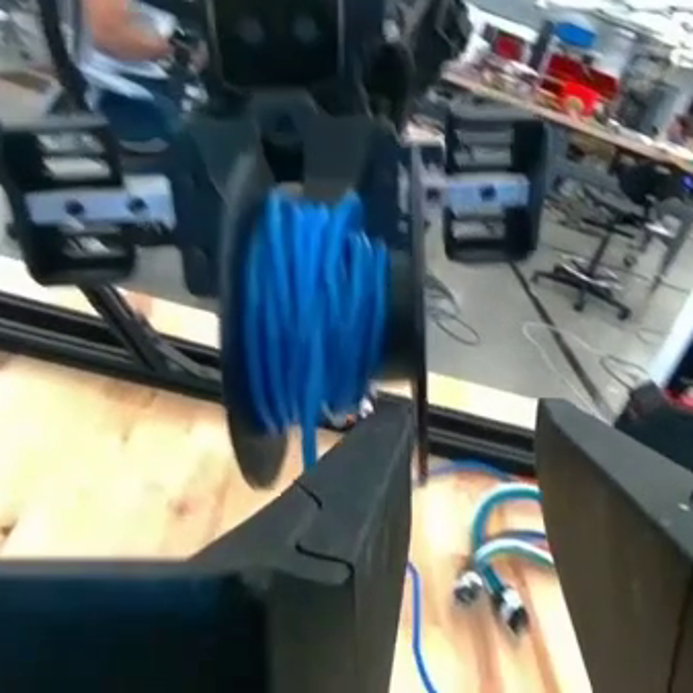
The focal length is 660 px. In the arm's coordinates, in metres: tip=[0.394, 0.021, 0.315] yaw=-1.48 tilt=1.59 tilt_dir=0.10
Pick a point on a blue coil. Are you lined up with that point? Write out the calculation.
Blue coil: pixel (333, 357)
Going straight down, the gripper lands: below the picture
Offset right in the picture ≈ -0.025 m
Offset up in the picture ≈ 0.043 m
Picture right, in the arm's axes = (cos(yaw), sin(yaw)) = (cos(-1.48), sin(-1.48)) = (0.091, -0.996)
Picture up, in the arm's axes = (-sin(yaw), cos(yaw)) = (0.996, 0.091)
Move = offset right × picture right + offset up × picture up = -0.025 × (0.091, -0.996) + 0.043 × (0.996, 0.091) = (0.041, 0.029) m
New position = tip + move = (0.394, 0.021) + (0.041, 0.029) = (0.435, 0.050) m
Length of the move = √(0.041² + 0.029²) = 0.050 m
Lined up (within 0.02 m)? 0.050 ≥ 0.02, so no
